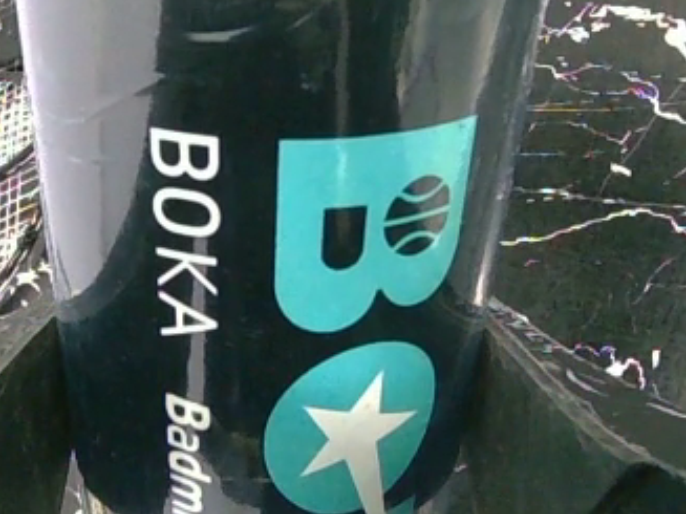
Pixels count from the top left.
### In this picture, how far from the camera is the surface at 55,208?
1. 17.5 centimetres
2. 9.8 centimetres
2. 9.8 centimetres

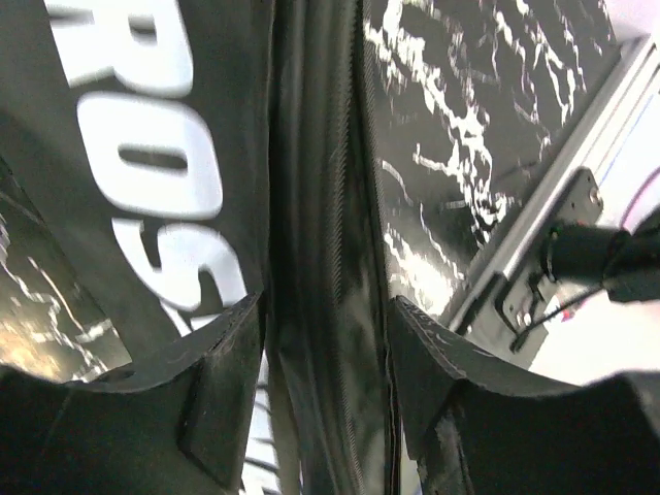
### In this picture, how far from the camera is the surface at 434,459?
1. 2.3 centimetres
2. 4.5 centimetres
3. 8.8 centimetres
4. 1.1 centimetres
3. 8.8 centimetres

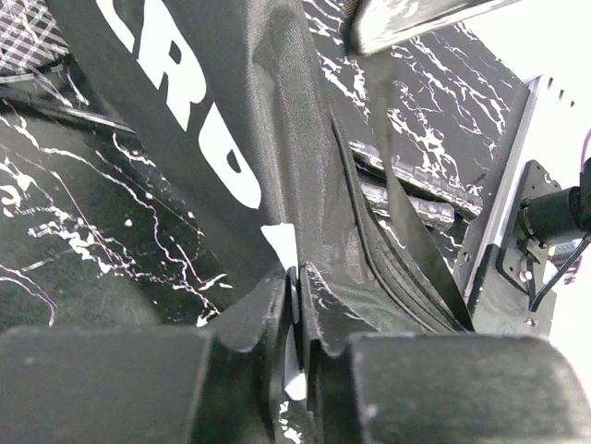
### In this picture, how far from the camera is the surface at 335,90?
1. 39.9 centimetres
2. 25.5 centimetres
1. 39.9 centimetres

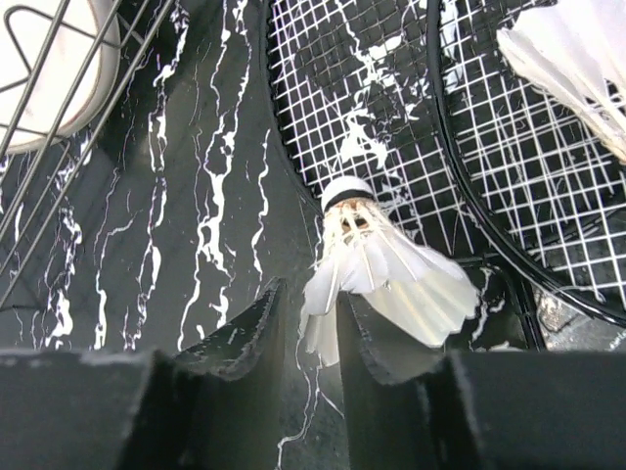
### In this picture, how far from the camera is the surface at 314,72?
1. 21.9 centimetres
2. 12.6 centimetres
1. 21.9 centimetres

